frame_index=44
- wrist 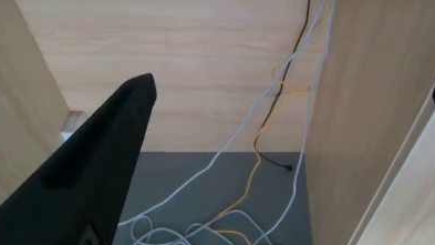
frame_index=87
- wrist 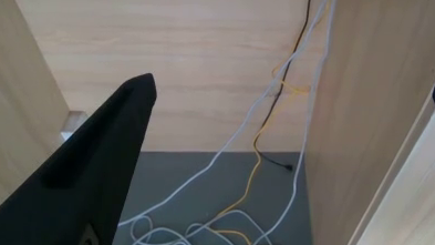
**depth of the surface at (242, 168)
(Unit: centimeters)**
126.2

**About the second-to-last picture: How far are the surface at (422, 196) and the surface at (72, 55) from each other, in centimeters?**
90.9

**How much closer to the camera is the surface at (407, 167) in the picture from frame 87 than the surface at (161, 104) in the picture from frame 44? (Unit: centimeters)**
69.2

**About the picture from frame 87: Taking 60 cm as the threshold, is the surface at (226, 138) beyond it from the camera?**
yes

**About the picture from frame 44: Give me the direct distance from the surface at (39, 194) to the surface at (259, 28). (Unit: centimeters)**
86.7

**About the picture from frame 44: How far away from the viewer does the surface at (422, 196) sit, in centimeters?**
52.4

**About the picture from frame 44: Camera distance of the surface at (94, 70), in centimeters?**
107.0

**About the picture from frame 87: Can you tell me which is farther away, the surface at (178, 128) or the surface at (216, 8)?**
surface at (178, 128)

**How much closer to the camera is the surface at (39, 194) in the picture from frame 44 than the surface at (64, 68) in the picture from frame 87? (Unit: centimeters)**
98.9

